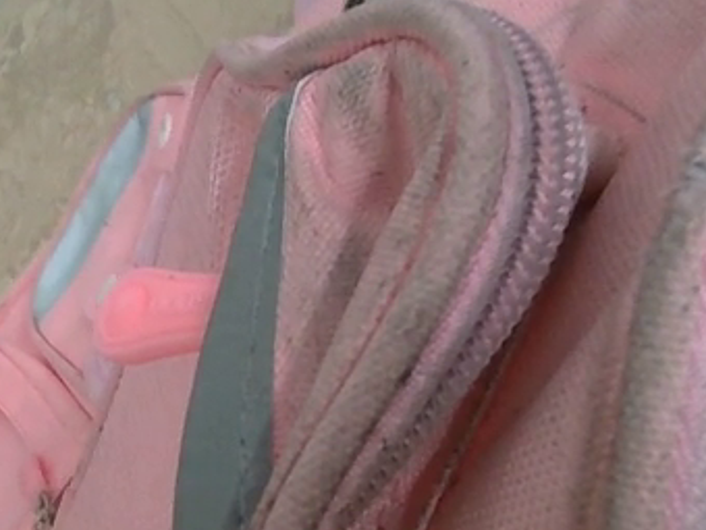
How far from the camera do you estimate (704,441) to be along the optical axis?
7.6cm

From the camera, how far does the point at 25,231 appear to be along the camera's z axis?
1.415ft

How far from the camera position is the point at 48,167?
1.476 feet

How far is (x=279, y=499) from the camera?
0.07m

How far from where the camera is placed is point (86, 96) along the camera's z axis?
0.47 metres

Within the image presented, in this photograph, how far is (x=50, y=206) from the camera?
0.43 m

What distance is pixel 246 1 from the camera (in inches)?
18.13
